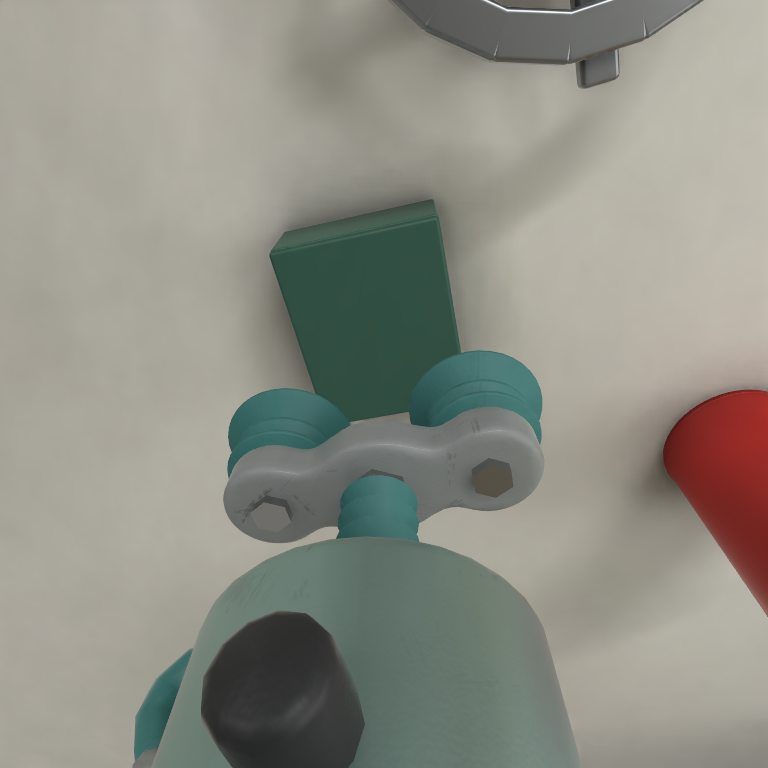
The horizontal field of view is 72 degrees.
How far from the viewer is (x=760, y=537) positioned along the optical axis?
0.25m

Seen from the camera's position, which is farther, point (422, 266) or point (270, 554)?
point (270, 554)

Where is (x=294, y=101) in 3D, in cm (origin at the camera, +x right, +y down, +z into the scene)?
(-4.2, -13.2, 24.3)

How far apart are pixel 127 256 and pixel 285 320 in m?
0.09

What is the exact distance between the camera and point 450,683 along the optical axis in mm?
52

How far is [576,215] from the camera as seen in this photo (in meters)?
0.27

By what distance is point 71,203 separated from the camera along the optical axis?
26.9 centimetres

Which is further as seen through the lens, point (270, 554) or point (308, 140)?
point (270, 554)

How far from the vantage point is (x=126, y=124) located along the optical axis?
25.0cm

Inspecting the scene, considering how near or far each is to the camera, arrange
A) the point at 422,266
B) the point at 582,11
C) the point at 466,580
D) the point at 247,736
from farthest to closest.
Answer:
the point at 422,266 → the point at 582,11 → the point at 466,580 → the point at 247,736

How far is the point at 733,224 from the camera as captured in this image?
268mm

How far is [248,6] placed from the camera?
22.5cm

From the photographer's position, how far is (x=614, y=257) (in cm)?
27.8

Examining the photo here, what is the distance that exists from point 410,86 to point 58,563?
16.56 inches

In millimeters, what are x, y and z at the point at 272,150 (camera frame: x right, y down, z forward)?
(-54, -114, 254)

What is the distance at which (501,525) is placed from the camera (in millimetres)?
379

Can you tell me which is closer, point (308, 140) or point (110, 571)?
point (308, 140)

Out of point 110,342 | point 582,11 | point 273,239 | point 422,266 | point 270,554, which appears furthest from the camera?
point 270,554

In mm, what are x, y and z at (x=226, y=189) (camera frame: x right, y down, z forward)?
(-80, -98, 264)

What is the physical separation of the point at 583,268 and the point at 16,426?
0.36 m

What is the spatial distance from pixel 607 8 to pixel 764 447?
22.8cm

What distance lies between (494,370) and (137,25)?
231mm

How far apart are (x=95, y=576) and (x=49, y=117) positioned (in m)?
0.33
